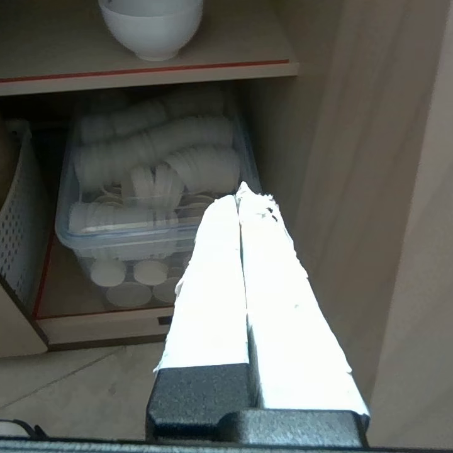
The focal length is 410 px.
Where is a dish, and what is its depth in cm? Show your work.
Position in the image: (151, 26)
Opposite edges: (109, 30), (197, 30)
Size in pixels = 197 - 109 = 88 px
Real size ≈ 9.9 cm
Depth = focal length × real size / size in pixels = 410 × 9.9 / 88 = 46.1 cm
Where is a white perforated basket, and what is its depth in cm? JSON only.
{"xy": [14, 233], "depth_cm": 67.7}
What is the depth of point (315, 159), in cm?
43.3
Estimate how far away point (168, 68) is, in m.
0.47
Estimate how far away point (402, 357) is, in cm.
32.4
